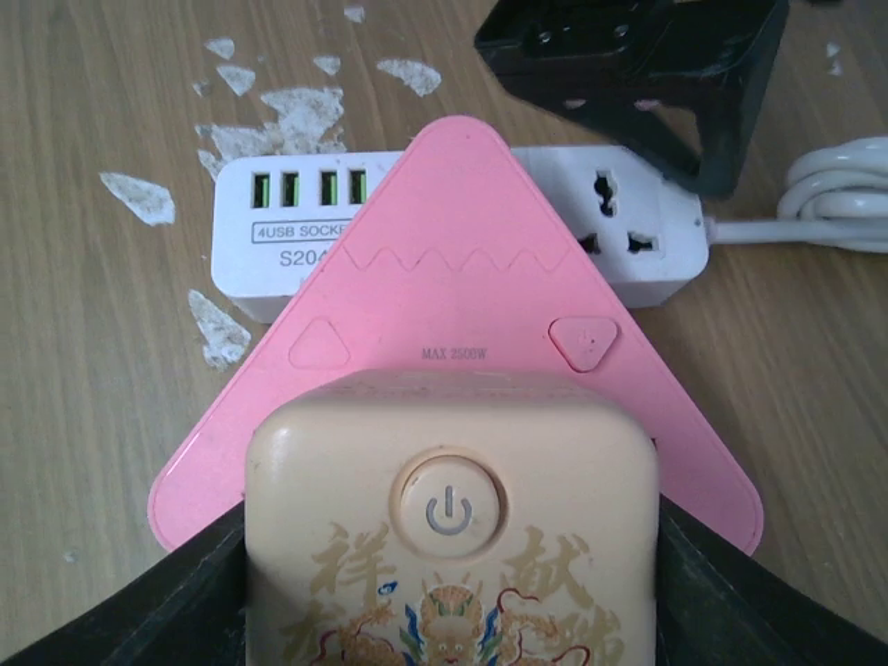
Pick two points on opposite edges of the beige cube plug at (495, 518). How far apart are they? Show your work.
Physical size: about 5.6 cm
Opposite edges: (246, 518), (656, 518)
Size in pixels = 656 - 246 = 410 px
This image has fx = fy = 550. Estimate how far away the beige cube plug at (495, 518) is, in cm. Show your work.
Depth = focal length * physical size / size in pixels = 550 * 5.6 / 410 = 7.5 cm
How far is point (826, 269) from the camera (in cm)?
20.3
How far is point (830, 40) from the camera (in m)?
0.225
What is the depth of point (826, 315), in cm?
19.9
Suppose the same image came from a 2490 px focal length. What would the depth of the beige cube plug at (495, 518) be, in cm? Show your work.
Depth = focal length * physical size / size in pixels = 2490 * 5.6 / 410 = 34.0 cm
